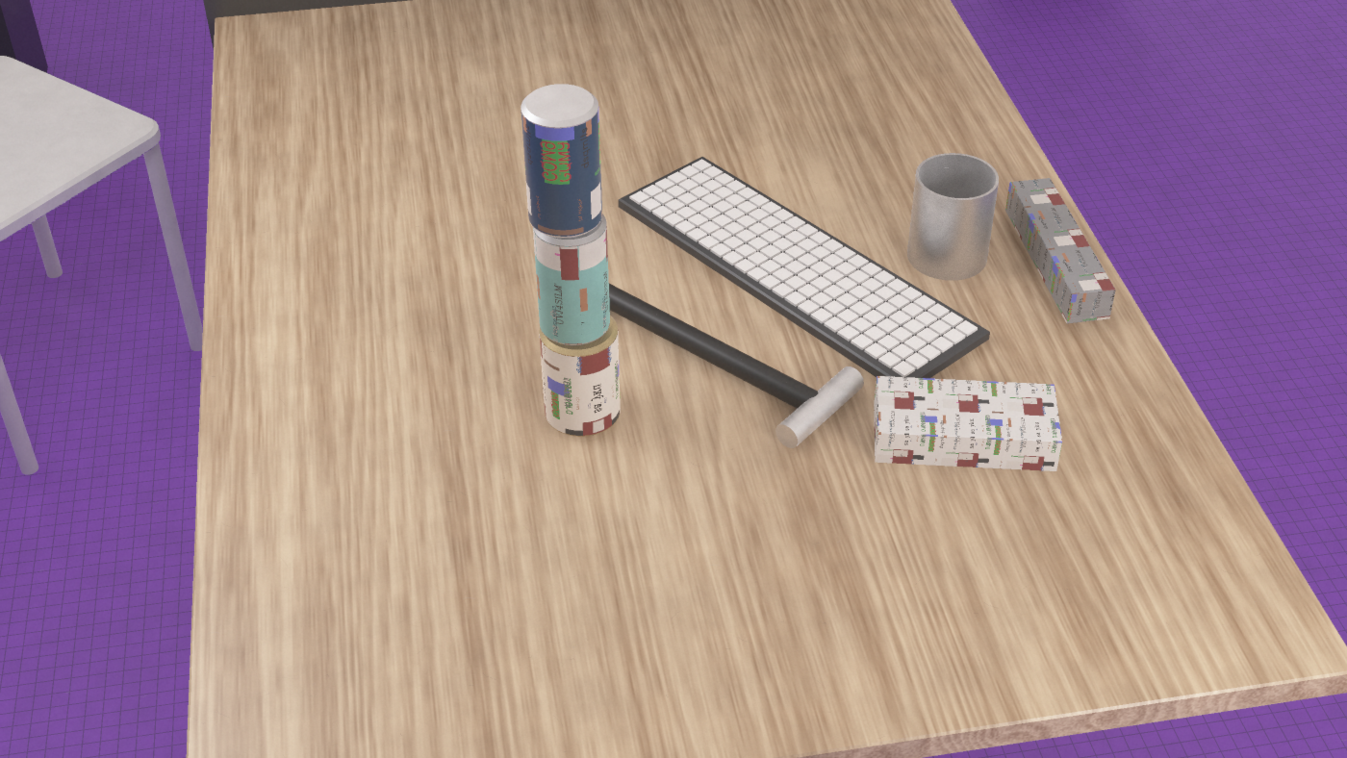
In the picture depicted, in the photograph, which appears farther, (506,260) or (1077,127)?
(1077,127)

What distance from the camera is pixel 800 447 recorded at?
1656mm

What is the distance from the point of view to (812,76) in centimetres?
216.7

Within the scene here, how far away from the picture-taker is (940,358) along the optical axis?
1.73 m

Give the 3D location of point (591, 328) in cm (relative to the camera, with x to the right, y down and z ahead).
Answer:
(-7.6, -4.7, 158.7)

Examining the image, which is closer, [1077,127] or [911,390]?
[911,390]

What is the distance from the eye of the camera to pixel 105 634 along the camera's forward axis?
258.0cm

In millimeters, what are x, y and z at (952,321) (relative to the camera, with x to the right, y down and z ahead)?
(286, -59, 1773)

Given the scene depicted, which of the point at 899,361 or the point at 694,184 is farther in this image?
the point at 694,184

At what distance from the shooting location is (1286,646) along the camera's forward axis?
4.820 ft

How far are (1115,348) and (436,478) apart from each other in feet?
2.30

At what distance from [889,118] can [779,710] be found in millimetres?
911

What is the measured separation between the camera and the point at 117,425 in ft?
9.61

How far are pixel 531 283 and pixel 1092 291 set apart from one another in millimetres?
588

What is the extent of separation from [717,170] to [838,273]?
230 millimetres

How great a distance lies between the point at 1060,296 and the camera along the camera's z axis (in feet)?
5.92

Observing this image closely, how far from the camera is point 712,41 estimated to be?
7.321 feet
